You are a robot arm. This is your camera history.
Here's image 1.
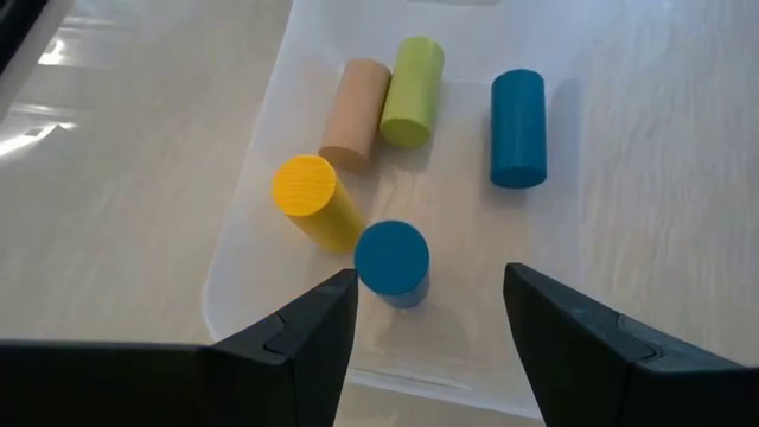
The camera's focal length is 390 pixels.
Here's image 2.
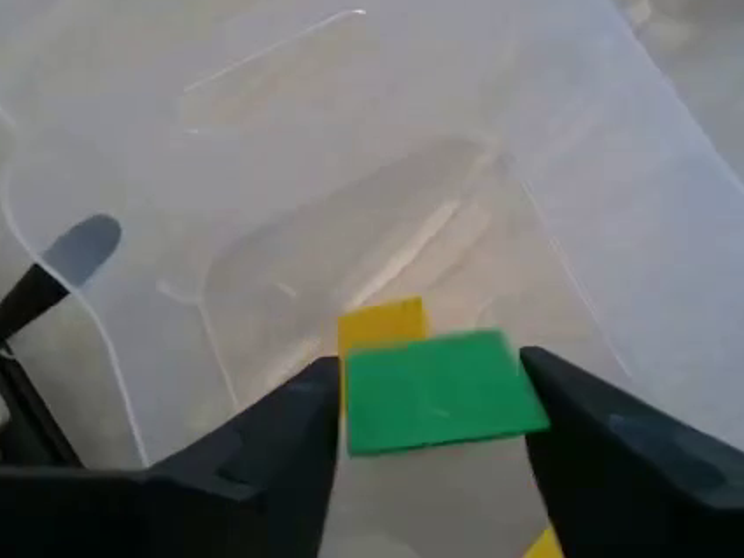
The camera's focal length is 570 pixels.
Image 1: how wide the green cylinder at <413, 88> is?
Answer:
Around 0.027 m across.
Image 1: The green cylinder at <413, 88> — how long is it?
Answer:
0.066 m or so.
